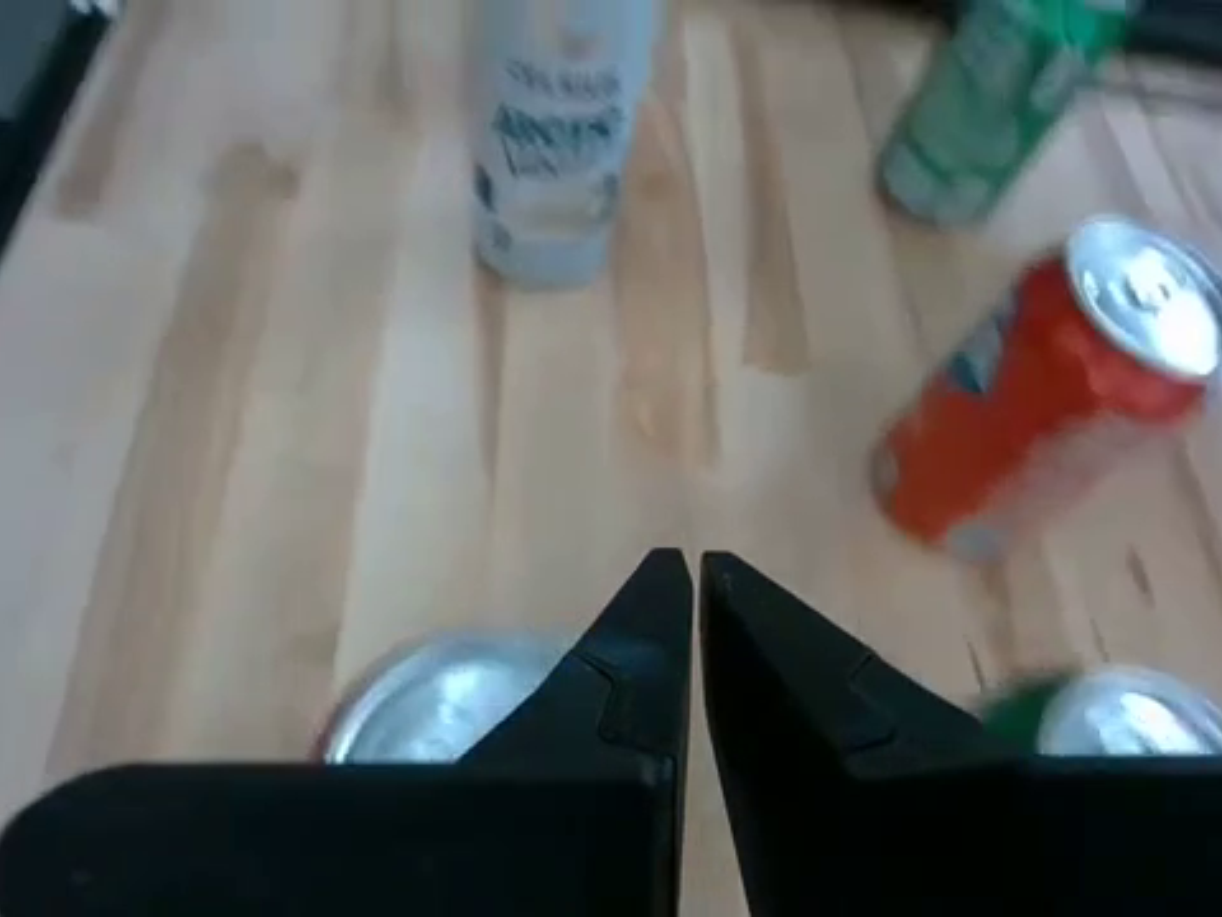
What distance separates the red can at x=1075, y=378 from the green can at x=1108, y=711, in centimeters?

About 10.2cm.

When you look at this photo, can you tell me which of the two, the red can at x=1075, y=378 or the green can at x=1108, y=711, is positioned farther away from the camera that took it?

The red can.

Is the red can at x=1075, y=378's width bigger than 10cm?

No.

